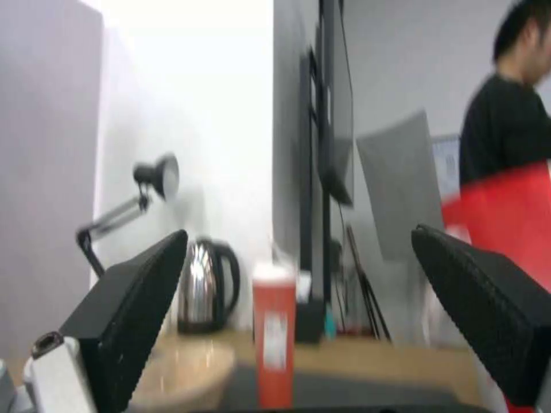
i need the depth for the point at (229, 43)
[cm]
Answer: 108.7 cm
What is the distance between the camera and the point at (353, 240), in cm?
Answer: 276.6 cm
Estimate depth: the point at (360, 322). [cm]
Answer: 291.4 cm
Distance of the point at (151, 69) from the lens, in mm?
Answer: 1196 mm
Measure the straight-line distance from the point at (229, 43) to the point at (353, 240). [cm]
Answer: 205.7 cm
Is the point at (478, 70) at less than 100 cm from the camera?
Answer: Nope
